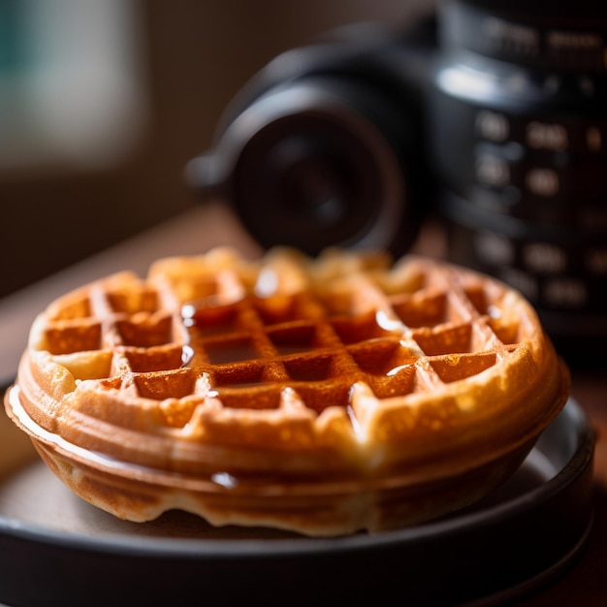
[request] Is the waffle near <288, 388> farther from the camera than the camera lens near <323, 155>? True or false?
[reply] false
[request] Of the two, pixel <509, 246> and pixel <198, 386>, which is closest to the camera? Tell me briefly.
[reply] Looks like pixel <198, 386>.
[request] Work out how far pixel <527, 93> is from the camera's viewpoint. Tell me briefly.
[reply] Around 0.383 m.
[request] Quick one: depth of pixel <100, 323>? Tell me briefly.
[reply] Around 0.355 m.
